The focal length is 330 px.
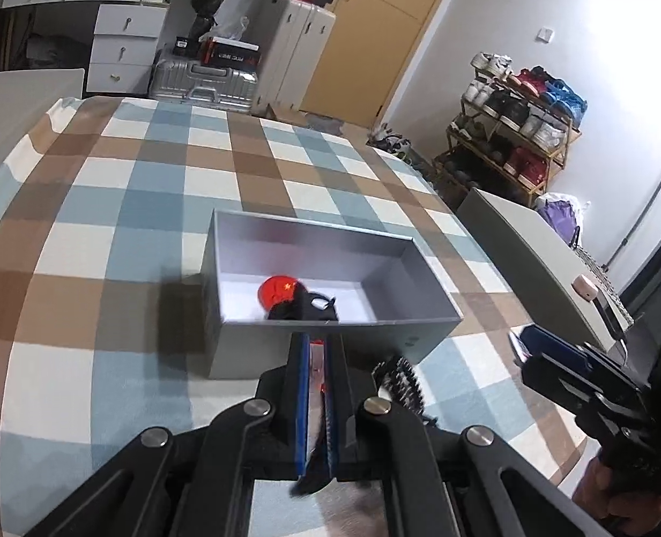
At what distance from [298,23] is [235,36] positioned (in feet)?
1.118

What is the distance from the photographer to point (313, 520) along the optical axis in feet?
0.499

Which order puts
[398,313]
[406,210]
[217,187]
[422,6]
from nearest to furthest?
[398,313]
[217,187]
[406,210]
[422,6]

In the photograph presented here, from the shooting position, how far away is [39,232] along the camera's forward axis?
0.655 ft

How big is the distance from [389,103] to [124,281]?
2605 millimetres

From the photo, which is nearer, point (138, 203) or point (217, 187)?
point (138, 203)

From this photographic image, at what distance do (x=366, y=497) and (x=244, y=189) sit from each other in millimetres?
330

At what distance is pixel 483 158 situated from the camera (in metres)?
1.529

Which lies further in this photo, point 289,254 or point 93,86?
point 93,86

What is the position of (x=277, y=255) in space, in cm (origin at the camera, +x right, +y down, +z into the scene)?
(-4.2, -1.0, 26.5)

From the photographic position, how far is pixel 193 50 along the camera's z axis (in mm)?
1143

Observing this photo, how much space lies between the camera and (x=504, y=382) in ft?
1.001

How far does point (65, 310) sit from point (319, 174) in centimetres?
38.2

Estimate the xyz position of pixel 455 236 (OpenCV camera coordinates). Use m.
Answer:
(0.207, -0.052, 0.517)

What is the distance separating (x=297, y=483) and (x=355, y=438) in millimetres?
131

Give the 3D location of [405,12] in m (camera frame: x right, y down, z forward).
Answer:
(0.569, -1.841, 1.814)

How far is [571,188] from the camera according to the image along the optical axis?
1.307m

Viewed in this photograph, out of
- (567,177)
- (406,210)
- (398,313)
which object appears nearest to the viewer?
(398,313)

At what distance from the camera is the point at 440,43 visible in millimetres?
1943

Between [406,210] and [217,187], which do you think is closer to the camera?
[217,187]

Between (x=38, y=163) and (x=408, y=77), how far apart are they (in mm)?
2588

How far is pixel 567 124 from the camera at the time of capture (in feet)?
3.691

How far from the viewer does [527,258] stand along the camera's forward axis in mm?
517
